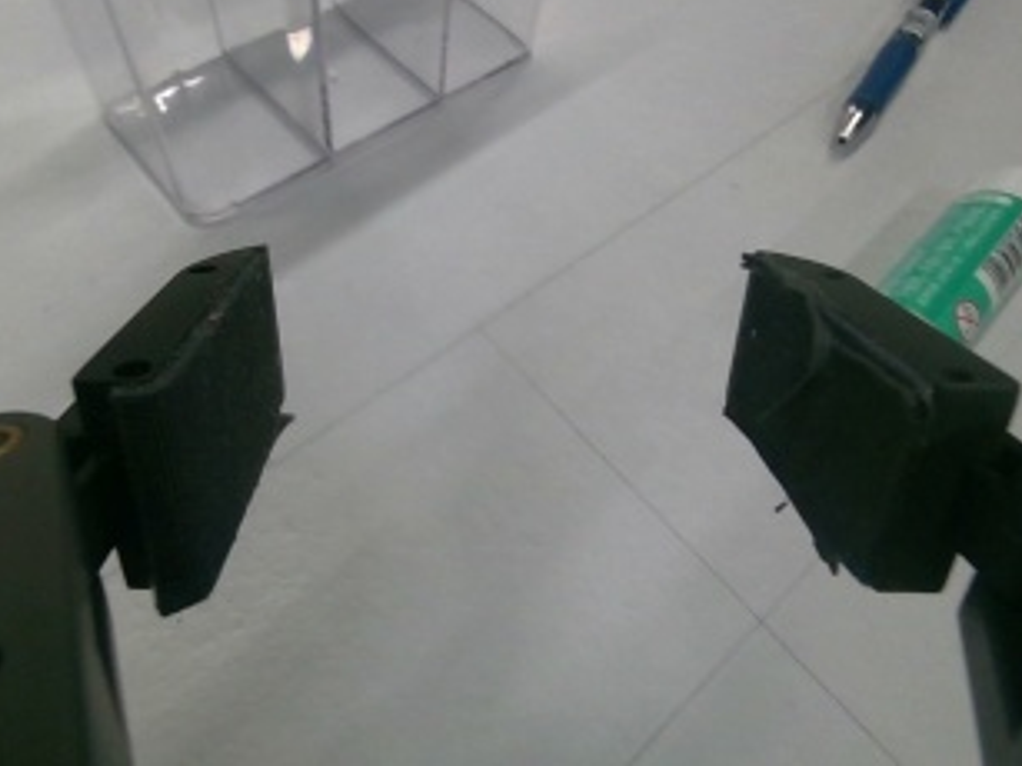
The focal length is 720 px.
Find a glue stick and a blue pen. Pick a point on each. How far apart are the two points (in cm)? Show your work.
Glue stick: at (950, 281), depth ≈ 16.8 cm
Blue pen: at (917, 31), depth ≈ 24.1 cm
Difference across the image ≈ 10.1 cm
Depth difference = 24.1 - 16.8 = 7.3 cm
Total distance = sqrt(difference across the image^2 + depth difference^2) = sqrt(10.1^2 + 7.3^2) = 12.5 cm
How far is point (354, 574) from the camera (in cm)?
14.8
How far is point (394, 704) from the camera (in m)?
0.14
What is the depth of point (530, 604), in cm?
14.8
